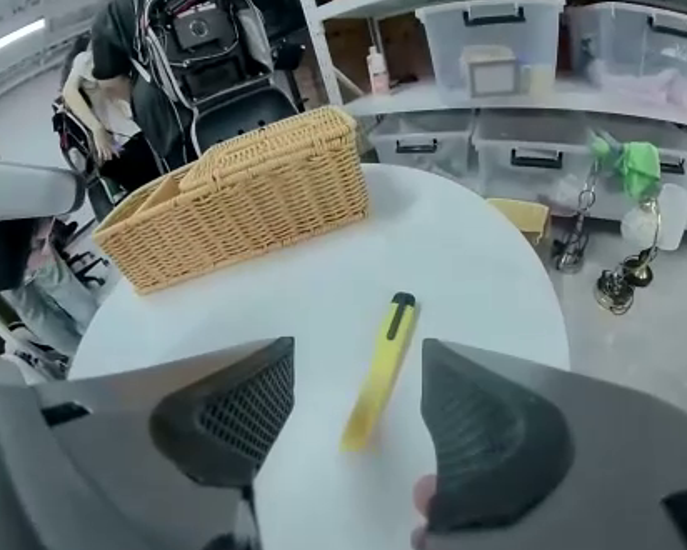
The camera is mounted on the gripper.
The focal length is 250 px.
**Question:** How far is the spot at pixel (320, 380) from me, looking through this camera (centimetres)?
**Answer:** Estimated at 16.2 cm.

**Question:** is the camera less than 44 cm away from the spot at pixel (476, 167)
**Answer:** No

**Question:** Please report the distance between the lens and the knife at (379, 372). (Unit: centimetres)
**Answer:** Somewhere near 14.8 cm.

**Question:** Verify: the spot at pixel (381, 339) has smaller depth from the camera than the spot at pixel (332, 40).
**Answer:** Yes

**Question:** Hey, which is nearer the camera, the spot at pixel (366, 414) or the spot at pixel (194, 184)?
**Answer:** The spot at pixel (366, 414), it seems.

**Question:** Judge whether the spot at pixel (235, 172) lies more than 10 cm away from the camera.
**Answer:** Yes

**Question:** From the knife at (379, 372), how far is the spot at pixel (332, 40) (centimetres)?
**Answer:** Roughly 180.3 cm in a straight line.

